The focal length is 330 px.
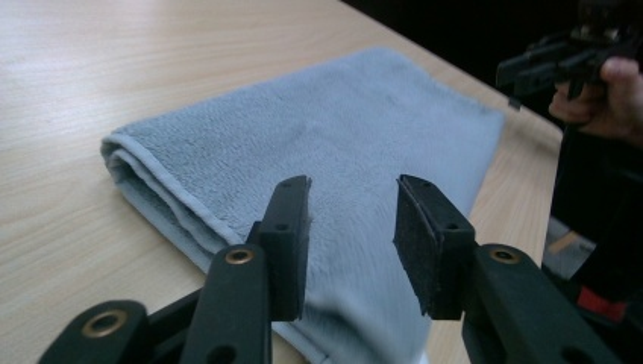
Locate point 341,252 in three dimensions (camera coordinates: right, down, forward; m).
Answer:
(0.012, 0.042, 0.195)

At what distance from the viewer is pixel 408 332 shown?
0.17m

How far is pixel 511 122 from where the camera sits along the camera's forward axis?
493 mm

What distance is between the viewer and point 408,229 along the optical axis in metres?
0.09

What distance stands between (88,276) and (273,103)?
0.18 metres

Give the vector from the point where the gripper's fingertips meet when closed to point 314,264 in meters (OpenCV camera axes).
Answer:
(-0.013, 0.038, 0.069)

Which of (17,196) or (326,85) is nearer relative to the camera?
(17,196)

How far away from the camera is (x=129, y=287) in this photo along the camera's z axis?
6.15 inches

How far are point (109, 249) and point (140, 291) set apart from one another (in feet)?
0.10

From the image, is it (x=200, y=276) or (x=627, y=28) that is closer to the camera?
(x=200, y=276)

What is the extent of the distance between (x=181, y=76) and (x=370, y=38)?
0.37m

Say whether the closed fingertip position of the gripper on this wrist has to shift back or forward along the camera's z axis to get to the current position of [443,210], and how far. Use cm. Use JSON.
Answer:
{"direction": "back", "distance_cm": 3.2}

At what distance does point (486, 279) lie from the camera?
0.06 meters

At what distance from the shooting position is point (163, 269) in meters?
0.17

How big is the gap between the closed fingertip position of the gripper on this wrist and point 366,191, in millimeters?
136

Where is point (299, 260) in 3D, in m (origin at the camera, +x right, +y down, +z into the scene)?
(-0.005, 0.018, 0.076)

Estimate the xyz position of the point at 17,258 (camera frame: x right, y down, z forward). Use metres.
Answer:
(-0.139, 0.035, 0.149)

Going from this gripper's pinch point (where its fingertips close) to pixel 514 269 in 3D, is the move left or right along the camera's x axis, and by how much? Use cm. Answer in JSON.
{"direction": "right", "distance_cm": 2.7}

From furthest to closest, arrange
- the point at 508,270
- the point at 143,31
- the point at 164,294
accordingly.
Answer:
the point at 143,31
the point at 164,294
the point at 508,270

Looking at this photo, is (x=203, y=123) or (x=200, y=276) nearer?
(x=200, y=276)

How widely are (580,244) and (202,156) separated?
5.490 feet

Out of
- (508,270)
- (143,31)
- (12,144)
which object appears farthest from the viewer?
(143,31)

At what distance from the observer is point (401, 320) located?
0.17 meters

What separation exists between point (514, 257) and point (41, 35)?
362 mm

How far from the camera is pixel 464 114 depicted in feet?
1.43

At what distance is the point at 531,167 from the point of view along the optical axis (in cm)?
40.1

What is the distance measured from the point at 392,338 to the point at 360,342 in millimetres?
16
